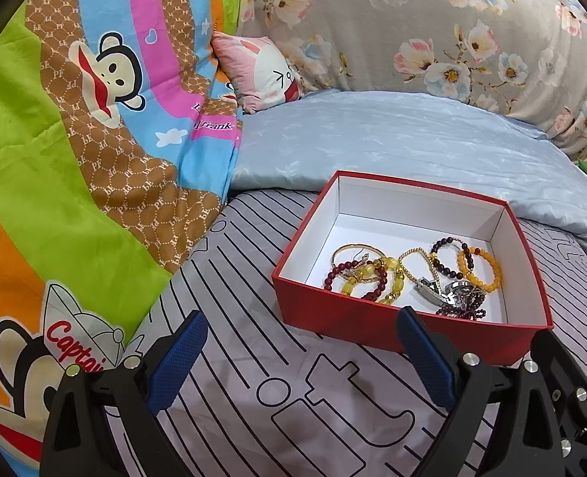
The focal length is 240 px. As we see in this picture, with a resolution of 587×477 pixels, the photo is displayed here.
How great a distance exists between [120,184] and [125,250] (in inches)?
3.80

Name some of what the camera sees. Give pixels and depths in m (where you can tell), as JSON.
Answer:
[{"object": "silver watch", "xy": [438, 292], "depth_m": 0.205}, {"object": "bright cartoon blanket", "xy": [82, 161]}, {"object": "red box", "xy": [339, 313], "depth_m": 0.164}, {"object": "pink cushion", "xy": [260, 69], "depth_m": 0.696}]

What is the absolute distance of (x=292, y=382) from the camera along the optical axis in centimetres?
16.6

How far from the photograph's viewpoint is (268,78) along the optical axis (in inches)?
28.75

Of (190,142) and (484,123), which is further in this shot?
(484,123)

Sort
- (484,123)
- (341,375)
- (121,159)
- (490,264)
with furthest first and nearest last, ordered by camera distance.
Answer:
(484,123) > (121,159) > (490,264) > (341,375)

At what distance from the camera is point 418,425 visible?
0.400ft

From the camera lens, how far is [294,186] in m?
0.368

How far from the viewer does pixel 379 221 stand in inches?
12.04

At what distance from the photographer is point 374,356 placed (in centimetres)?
17.3

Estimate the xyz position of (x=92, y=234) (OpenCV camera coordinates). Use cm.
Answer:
(-22.0, -0.5, 20.0)

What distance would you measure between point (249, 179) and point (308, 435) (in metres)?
0.350

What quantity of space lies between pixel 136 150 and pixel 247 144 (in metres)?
0.237

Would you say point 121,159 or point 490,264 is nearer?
point 490,264

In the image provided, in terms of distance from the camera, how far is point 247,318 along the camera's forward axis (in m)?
0.215

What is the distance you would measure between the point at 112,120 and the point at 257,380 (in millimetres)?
393

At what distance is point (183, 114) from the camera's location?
427 millimetres

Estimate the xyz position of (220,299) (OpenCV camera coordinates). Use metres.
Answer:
(-0.073, 0.061, 0.234)
